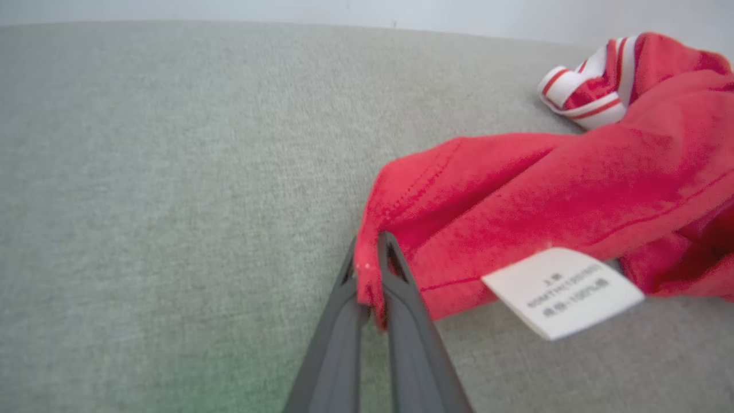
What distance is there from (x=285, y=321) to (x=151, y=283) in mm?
50

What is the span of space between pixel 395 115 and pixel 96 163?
149 mm

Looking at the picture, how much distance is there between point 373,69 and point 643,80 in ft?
0.567

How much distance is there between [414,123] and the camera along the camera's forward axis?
0.163 metres

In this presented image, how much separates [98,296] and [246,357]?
2.20 inches

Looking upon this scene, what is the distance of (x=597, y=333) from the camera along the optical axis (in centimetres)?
11.3

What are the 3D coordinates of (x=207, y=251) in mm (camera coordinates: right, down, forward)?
(-61, 12, 105)

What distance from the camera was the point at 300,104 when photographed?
0.521ft

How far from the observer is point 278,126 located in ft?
0.479

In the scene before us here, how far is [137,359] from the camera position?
0.085 metres

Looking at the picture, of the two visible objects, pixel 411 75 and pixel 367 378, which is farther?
pixel 411 75

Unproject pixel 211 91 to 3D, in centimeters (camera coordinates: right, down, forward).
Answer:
(-8.9, -7.3, 15.6)

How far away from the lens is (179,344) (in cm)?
8.9

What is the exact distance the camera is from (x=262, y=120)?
14.7 centimetres

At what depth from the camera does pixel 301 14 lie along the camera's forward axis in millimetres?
454

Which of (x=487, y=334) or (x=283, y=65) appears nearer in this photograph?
(x=487, y=334)

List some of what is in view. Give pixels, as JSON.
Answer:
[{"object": "white care label", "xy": [565, 291]}]

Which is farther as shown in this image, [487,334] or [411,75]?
[411,75]
